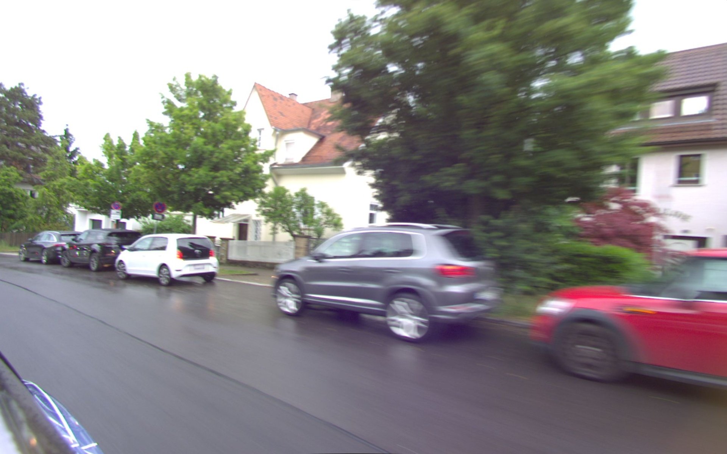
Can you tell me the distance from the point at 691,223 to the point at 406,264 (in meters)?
14.6

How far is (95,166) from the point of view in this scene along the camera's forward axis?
63.7 feet

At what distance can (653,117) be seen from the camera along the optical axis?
634cm

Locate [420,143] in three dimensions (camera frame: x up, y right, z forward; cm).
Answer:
(175, 139, 832)

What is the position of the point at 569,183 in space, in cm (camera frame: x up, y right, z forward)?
(80, 409, 731)

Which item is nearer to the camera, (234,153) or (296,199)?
(234,153)

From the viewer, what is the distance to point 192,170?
50.0 ft

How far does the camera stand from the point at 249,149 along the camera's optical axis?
1629 cm

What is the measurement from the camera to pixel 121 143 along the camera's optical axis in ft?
62.2

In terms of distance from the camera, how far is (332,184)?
19.3 metres

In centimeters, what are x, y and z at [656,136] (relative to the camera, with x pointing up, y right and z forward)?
(155, 528, 669)

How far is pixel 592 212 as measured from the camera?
11.3m

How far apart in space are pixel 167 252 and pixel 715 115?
19817 mm

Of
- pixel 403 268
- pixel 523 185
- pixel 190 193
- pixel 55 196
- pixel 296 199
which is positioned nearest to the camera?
pixel 403 268

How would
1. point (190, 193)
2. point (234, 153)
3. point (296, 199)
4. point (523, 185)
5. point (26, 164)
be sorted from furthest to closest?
1. point (26, 164)
2. point (296, 199)
3. point (234, 153)
4. point (190, 193)
5. point (523, 185)

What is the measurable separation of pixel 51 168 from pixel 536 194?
1574 inches

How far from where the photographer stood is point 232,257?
1979 cm

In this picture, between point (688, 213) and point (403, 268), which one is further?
point (688, 213)

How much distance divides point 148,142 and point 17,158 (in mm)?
30158

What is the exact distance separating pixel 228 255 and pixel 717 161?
2126 cm

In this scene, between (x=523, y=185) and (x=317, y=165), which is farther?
(x=317, y=165)

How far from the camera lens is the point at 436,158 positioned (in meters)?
7.53

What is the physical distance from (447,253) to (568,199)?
4012mm
